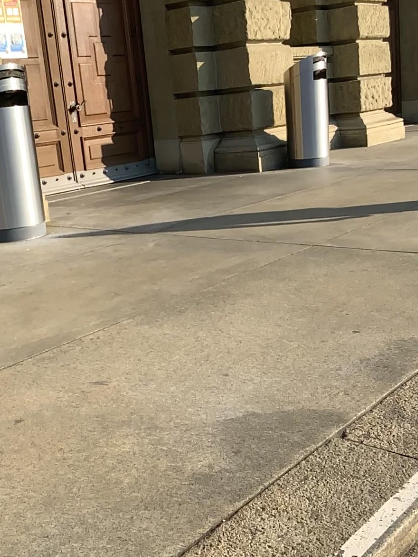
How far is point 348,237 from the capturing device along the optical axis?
178 inches

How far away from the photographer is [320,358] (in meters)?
2.75

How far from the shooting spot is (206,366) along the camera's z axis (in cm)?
277

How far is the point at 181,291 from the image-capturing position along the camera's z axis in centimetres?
372

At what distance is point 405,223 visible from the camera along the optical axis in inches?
184

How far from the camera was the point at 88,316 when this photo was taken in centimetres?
345

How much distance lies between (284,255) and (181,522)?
2.62m

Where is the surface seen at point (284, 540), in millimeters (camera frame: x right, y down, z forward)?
(168, 580, 1690)

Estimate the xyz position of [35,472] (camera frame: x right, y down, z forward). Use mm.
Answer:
(-476, 534, 2078)

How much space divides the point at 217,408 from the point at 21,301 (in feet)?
5.49

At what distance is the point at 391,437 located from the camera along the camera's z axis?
6.97 feet

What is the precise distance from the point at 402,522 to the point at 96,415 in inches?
41.2

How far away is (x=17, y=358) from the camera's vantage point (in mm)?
2978

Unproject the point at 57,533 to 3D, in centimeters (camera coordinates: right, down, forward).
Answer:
(-36, 60, 178)

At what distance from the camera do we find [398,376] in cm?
253
